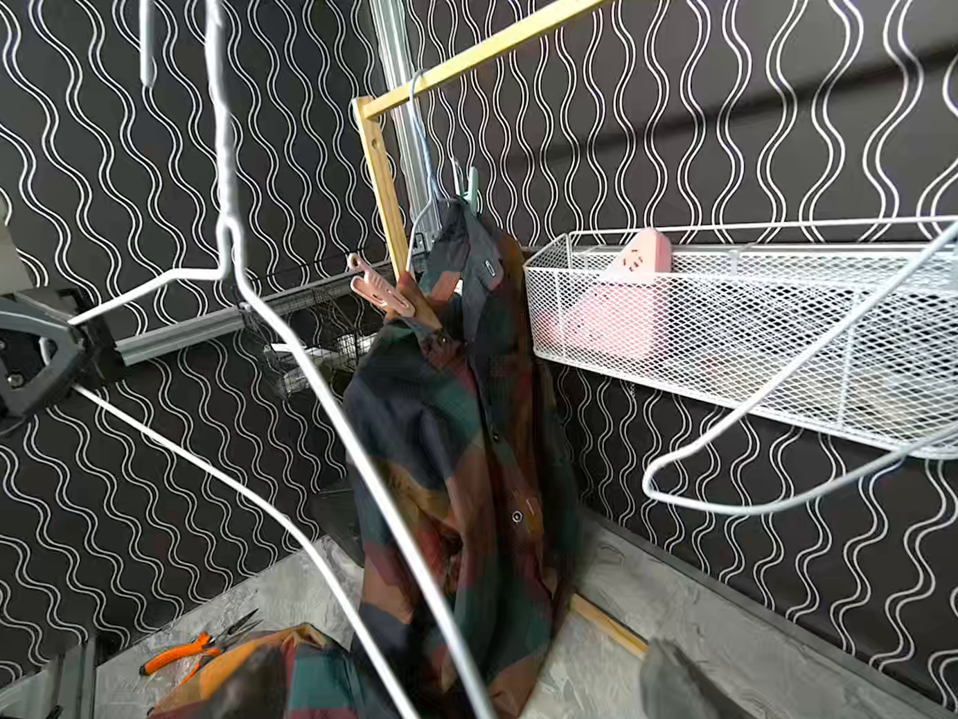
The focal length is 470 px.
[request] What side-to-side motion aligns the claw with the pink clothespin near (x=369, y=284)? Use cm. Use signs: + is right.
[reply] -8.9
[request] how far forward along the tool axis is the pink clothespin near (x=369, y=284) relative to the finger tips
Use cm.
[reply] 33.8
